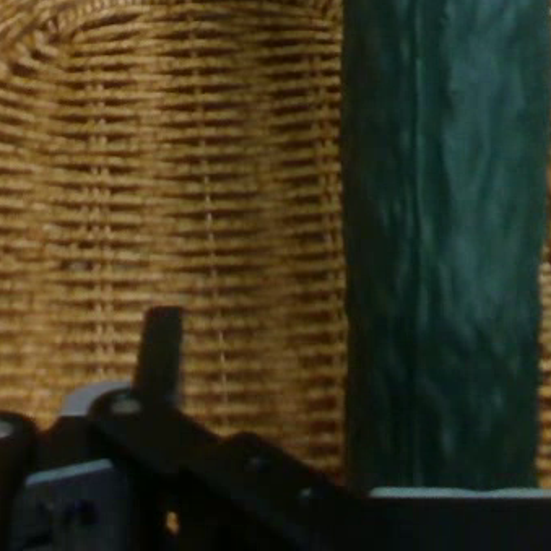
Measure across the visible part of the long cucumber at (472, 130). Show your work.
Physical size ≈ 3.7 cm
Opposite edges: (343, 130), (550, 130)
Size in pixels = 550 - 343 = 207 px
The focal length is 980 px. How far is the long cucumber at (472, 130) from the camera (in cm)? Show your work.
Depth = focal length · physical size / size in pixels = 980 · 3.7 / 207 = 17.5 cm
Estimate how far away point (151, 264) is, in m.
0.255
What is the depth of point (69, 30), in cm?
27.4
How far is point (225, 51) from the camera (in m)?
0.271
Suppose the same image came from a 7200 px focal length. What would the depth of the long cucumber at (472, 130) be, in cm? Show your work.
Depth = focal length · physical size / size in pixels = 7200 · 3.7 / 207 = 128.7 cm
